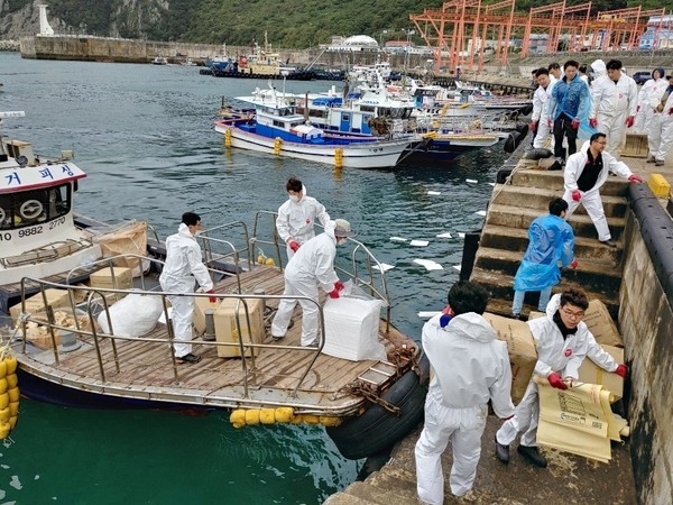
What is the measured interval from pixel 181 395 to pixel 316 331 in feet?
5.41

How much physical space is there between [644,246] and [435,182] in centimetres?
1979

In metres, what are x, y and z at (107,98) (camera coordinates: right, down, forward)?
(-22.20, -14.93, 53.00)

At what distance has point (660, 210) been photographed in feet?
21.5

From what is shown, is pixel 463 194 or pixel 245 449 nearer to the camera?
pixel 245 449

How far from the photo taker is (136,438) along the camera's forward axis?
7.02 m

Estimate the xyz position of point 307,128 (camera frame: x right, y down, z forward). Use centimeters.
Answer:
(-151, -653, 2884)

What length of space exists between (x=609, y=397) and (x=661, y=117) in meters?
7.42

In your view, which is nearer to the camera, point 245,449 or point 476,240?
point 245,449

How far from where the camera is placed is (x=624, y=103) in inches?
371

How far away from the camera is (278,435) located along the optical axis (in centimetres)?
721

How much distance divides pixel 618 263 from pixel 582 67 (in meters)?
7.35

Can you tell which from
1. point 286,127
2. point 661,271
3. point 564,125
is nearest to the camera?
point 661,271

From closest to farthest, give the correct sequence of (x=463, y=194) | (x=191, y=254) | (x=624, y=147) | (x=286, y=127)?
(x=191, y=254) → (x=624, y=147) → (x=463, y=194) → (x=286, y=127)

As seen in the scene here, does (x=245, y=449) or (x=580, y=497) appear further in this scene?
(x=245, y=449)

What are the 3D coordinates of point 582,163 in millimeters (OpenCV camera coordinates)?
(3244, -1175, 7215)

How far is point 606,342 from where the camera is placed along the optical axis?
6012 mm

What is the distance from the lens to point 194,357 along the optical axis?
6.41m

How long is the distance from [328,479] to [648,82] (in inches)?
490

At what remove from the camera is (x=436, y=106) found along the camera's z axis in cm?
3819

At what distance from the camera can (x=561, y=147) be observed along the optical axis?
9766 millimetres

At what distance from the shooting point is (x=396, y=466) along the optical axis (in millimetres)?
4934

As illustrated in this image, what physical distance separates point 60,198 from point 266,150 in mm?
21388
